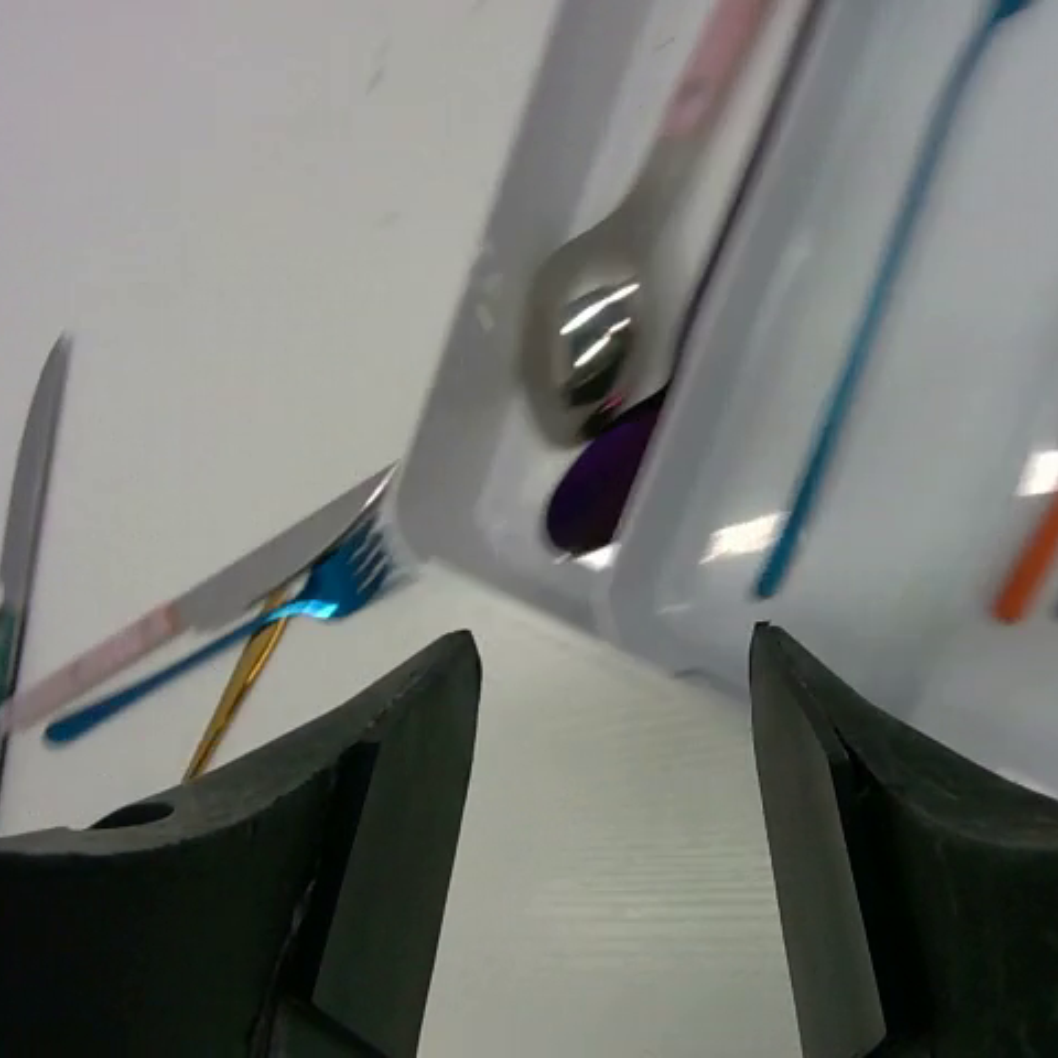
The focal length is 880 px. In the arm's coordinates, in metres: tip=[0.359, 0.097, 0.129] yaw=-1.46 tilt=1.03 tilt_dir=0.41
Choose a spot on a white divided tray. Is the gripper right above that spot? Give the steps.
White divided tray: pixel (924, 574)
Going straight down, the gripper lands at: (785, 632)
Error right in the picture ~ 0.038 m
Error up in the picture ~ 0.015 m
Picture right, in the arm's axes = (cos(yaw), sin(yaw)) = (cos(-1.46), sin(-1.46)) = (0.111, -0.994)
Picture up, in the arm's axes = (-sin(yaw), cos(yaw)) = (0.994, 0.111)
Move = error right * picture right + error up * picture up = 0.038 * (0.111, -0.994) + 0.015 * (0.994, 0.111) = (0.019, -0.036) m
Goal = tip + move = (0.359, 0.097) + (0.019, -0.036) = (0.378, 0.061) m
Length of the move = sqrt(0.019**2 + (-0.036)**2) = 0.041 m
Lined up (within 0.02 m)? 0.041 >= 0.02, so no
